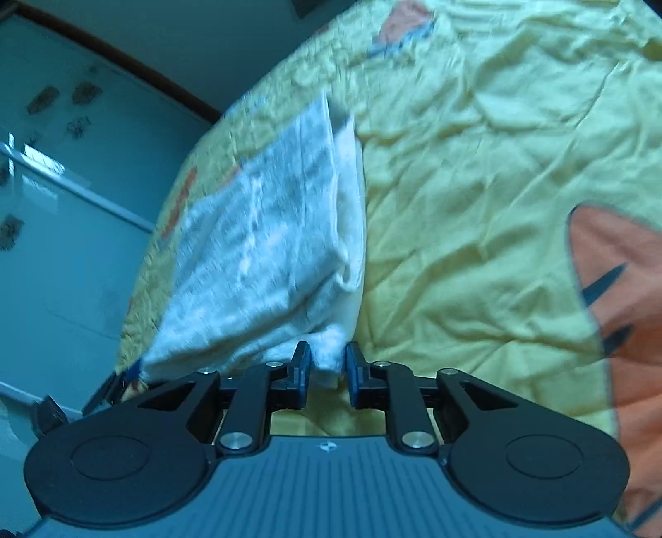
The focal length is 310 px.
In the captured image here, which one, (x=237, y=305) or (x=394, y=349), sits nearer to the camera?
(x=394, y=349)

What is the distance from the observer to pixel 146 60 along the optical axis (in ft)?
3.58

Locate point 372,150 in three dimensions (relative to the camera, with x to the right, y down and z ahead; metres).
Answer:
(0.035, -0.104, 0.235)

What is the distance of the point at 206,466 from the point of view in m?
0.05

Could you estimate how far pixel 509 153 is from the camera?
15.3 centimetres

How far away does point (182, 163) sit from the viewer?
1263 millimetres

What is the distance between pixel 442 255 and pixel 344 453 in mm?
132

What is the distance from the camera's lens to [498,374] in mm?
120

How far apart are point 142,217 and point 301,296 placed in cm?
112.9

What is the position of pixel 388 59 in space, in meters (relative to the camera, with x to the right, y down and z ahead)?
(0.067, -0.248, 0.281)

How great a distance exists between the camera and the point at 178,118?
1.30 metres

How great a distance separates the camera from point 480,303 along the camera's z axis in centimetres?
13.9

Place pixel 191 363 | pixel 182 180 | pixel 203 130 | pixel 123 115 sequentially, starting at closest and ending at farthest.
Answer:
pixel 191 363
pixel 182 180
pixel 123 115
pixel 203 130

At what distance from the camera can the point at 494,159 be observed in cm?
15.9

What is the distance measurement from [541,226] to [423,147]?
10.6cm

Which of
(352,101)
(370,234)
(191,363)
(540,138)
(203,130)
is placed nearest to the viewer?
(540,138)

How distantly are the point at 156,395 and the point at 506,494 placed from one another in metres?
0.09

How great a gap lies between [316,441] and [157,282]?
1.950 ft

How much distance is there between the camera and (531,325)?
4.54 inches

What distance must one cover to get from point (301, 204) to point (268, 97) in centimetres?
43.4

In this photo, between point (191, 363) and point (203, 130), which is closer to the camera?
point (191, 363)

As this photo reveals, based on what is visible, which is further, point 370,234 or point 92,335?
point 92,335

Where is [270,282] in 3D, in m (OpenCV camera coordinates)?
(-0.042, 0.002, 0.221)
